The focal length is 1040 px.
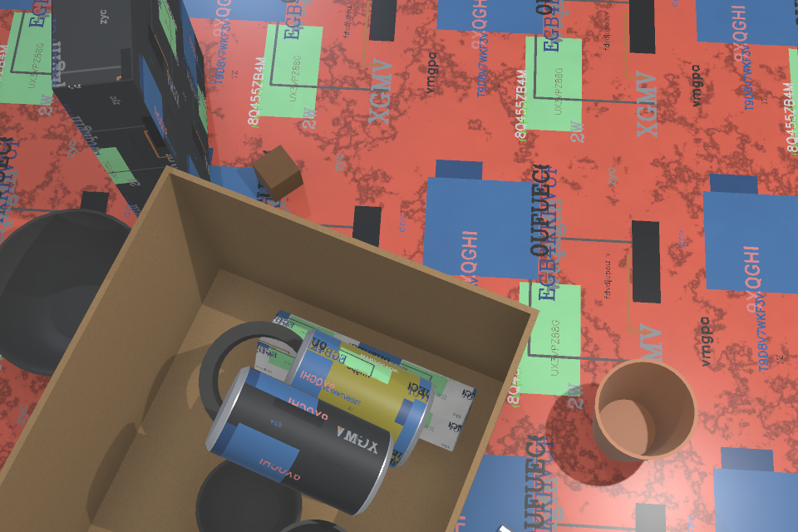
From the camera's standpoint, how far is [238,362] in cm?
95.5

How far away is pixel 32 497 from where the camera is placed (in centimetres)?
76.3

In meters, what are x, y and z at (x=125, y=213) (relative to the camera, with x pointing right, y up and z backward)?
(-0.266, 0.051, -1.010)

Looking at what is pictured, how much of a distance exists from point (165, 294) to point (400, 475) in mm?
259

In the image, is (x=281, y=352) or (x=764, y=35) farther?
(x=764, y=35)

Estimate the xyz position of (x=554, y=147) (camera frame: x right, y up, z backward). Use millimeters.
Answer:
(154, 117, -1027)

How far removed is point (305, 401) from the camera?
2.407ft

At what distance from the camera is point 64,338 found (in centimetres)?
96.3

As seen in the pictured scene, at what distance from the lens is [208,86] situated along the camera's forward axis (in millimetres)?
1055

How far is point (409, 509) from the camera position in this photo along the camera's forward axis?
908 millimetres

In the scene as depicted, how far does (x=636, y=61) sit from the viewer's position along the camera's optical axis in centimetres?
105.8

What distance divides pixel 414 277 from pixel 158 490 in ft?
1.08

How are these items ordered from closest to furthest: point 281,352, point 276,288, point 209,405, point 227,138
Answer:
point 209,405
point 281,352
point 276,288
point 227,138

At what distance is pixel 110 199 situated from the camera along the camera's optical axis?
1.01m

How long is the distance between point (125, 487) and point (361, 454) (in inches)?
11.66

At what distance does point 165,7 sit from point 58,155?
0.780 ft

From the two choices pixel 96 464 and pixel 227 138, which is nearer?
pixel 96 464
